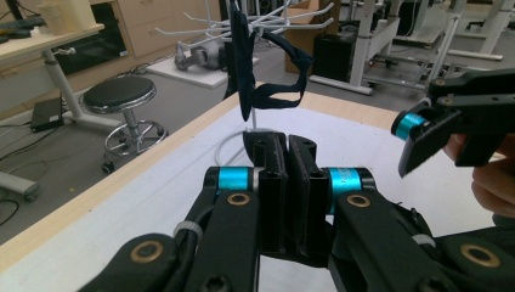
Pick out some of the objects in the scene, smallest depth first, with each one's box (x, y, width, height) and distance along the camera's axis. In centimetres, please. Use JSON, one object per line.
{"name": "dark blue fabric strap", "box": [230, 1, 83, 119], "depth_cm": 28.7}
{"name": "wooden desk", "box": [0, 92, 492, 199], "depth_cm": 38.6}
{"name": "white metal desk frame", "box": [0, 24, 120, 172], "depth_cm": 107.2}
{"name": "wooden desk", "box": [0, 24, 103, 39], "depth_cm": 108.0}
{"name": "black round stool", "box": [84, 75, 84, 98], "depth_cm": 119.3}
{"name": "beige plastic container", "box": [36, 4, 31, 31], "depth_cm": 120.3}
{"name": "white metal desk frame", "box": [310, 0, 91, 95], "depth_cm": 186.2}
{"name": "black electronic box", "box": [30, 97, 33, 36], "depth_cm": 187.4}
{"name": "black electronic box", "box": [312, 35, 44, 48], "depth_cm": 200.6}
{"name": "cardboard box", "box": [284, 0, 57, 73], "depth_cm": 206.5}
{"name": "white metal desk frame", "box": [448, 0, 67, 61], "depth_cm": 236.2}
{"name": "beige drawer cabinet", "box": [118, 0, 102, 57], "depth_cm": 253.4}

